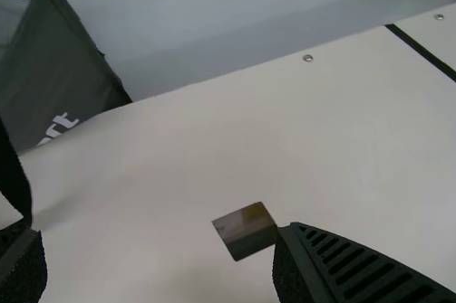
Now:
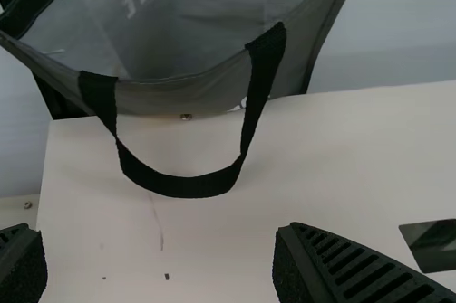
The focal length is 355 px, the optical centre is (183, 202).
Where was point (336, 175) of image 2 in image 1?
[154, 184]
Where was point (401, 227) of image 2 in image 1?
[214, 222]
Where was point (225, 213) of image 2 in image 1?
hidden
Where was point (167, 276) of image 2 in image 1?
out of view
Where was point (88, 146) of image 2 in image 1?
out of view
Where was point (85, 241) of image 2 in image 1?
out of view
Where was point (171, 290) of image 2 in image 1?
out of view
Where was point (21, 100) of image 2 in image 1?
out of view
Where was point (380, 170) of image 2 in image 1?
[193, 170]
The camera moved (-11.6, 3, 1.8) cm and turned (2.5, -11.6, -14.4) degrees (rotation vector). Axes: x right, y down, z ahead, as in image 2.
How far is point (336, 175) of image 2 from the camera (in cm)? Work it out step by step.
Match in image 1: (154, 184)
Lens distortion: small
Without the rotation = (154, 184) rotated by (-2.5, 11.6, 14.4) degrees = (229, 202)
Disparity in x = 229 - 336 = -107 px
Pixels from centre = 229 - 183 = 46 px
Depth = (focal length × move right - pixels from centre × move ahead) / disparity = (355 × (-11.6) - 46 × 1.8) / (-107) = (-4118 - 82.8) / (-107) = -4200.8 / (-107) = 39.3 cm
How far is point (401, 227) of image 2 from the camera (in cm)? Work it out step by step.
Match in image 1: (214, 222)
Lens distortion: small
Without the rotation = (214, 222) rotated by (-2.5, 11.6, 14.4) degrees = (280, 255)
Disparity in x = 280 - 401 = -121 px
Pixels from centre = 280 - 183 = 97 px
Depth = (focal length × move right - pixels from centre × move ahead) / disparity = (355 × (-11.6) - 97 × 1.8) / (-121) = (-4118 - 174.6) / (-121) = -4292.6 / (-121) = 35.5 cm
